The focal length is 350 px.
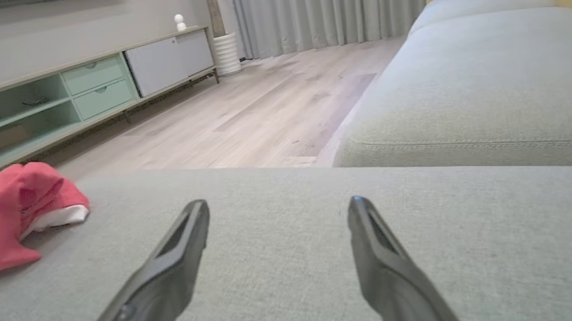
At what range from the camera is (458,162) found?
0.483 meters

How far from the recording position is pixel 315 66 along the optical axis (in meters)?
2.896

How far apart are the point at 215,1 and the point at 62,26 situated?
1.424m

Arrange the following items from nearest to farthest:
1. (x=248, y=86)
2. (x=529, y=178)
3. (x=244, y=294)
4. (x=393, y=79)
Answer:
(x=244, y=294) → (x=529, y=178) → (x=393, y=79) → (x=248, y=86)

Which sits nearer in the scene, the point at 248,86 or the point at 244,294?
the point at 244,294

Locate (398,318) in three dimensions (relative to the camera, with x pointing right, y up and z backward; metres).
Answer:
(0.024, -0.033, -0.071)

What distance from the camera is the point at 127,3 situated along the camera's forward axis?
2635 mm

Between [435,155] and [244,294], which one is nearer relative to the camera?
[244,294]

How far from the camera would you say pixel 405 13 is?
3260 millimetres

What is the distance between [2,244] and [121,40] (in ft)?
8.721

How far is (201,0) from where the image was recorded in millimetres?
3360

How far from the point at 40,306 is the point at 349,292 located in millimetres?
250

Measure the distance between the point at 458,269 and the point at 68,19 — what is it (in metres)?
2.715

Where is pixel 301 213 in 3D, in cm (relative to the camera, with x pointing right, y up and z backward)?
(1.3, -4.8, -31.1)

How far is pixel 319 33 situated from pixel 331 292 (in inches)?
146.12

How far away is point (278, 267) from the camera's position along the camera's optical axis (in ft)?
0.811

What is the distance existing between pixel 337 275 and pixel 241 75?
3.192 m

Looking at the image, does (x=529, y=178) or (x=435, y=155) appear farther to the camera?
(x=435, y=155)

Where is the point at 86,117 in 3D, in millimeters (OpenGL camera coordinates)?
(-1178, 254, -2000)

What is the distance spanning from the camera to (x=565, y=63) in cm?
58.7

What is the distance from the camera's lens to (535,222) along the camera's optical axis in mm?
242

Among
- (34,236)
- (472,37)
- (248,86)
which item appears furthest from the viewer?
(248,86)

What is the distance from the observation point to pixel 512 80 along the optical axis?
55.9 centimetres
